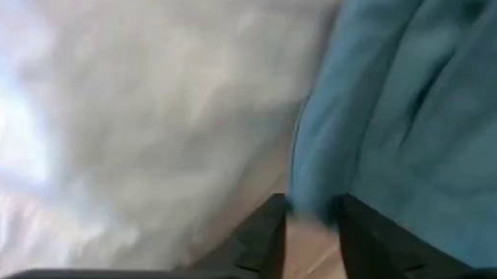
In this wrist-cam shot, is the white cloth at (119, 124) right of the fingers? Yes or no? No.
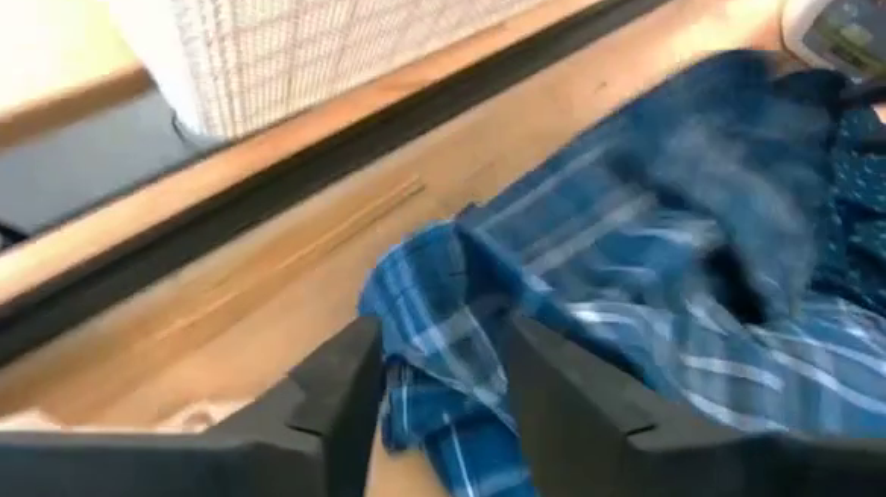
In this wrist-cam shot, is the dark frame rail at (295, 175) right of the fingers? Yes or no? No.
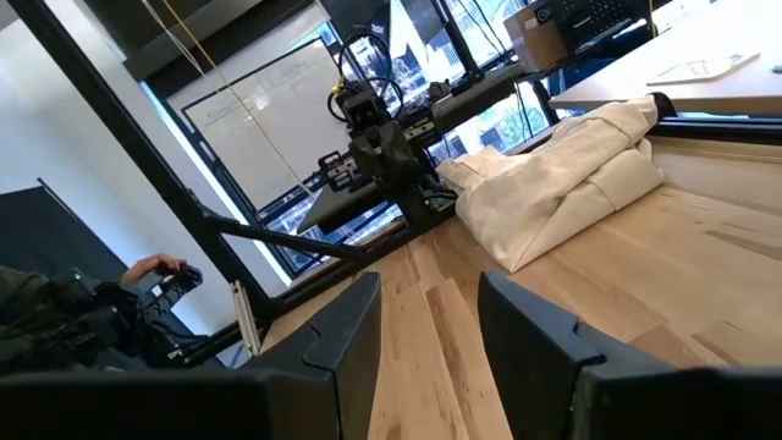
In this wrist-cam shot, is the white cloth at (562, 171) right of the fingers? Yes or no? Yes.
